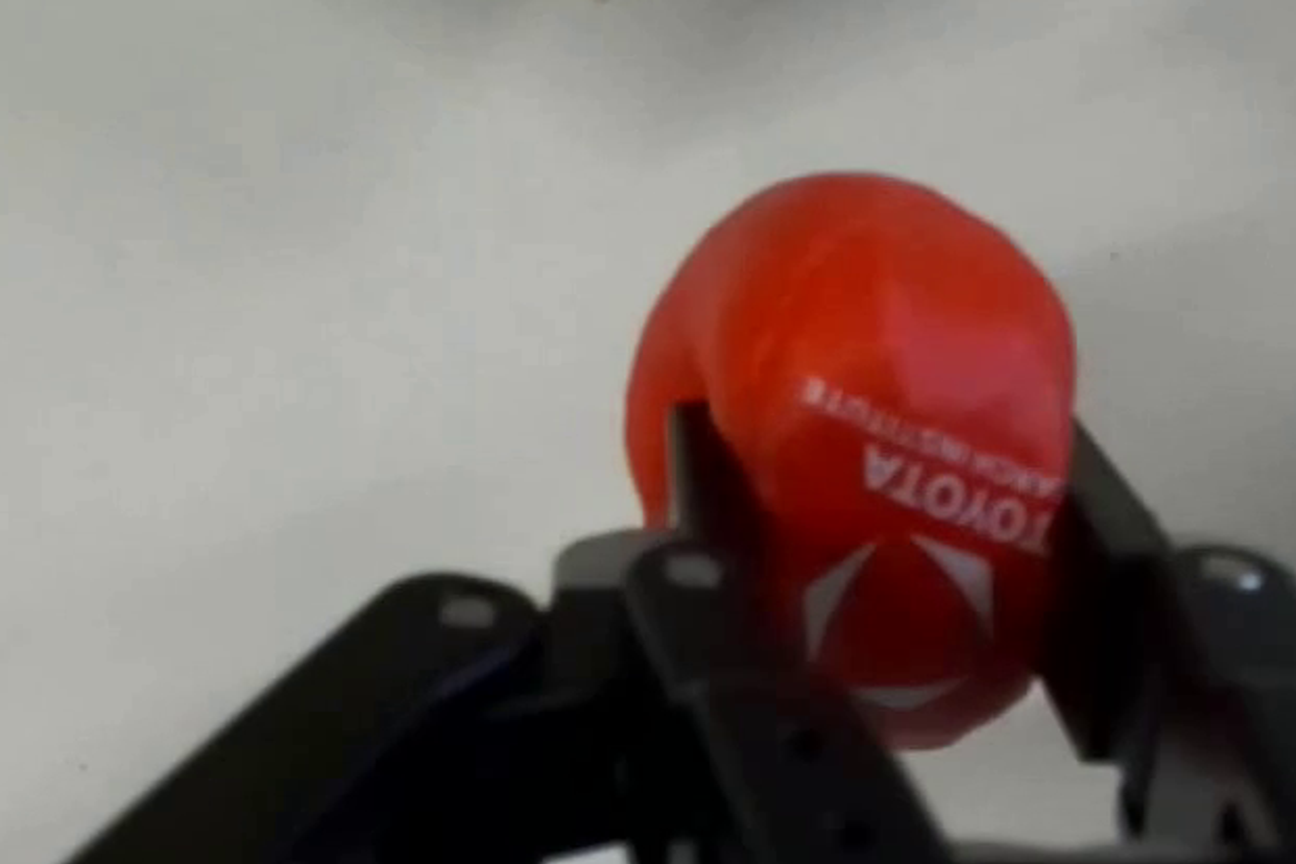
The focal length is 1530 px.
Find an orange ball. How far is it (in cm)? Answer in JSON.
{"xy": [879, 382], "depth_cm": 14.1}
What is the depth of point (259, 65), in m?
0.25
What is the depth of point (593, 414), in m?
0.28
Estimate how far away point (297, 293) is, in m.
0.27
